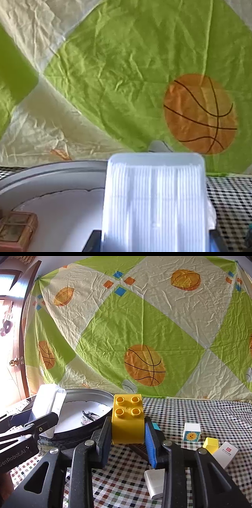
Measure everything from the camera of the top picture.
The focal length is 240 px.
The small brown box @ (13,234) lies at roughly 22 cm from the camera.
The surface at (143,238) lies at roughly 10 cm from the camera.
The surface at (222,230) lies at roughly 28 cm from the camera.
